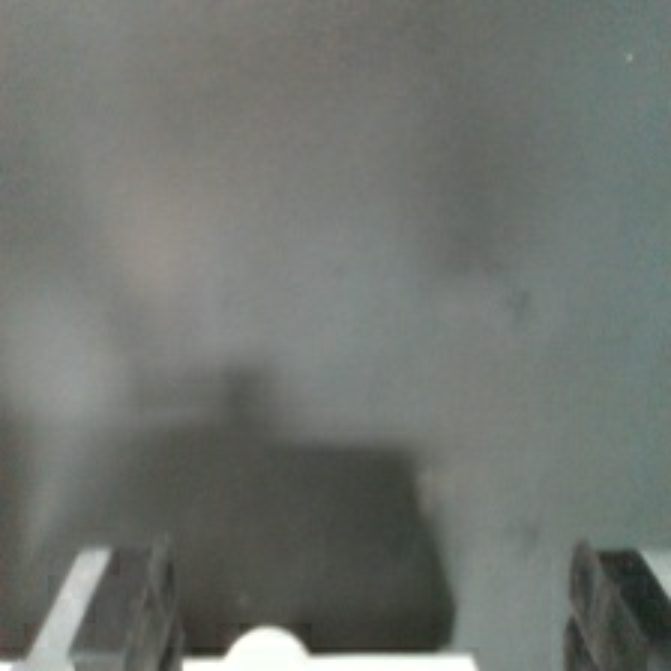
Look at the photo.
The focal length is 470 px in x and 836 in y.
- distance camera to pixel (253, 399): 105 millimeters
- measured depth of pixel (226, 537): 111 millimeters
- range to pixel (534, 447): 122 millimeters
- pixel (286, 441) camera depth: 109 millimeters
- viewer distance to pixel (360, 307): 105 millimeters
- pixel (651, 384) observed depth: 125 millimeters
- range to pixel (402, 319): 108 millimeters
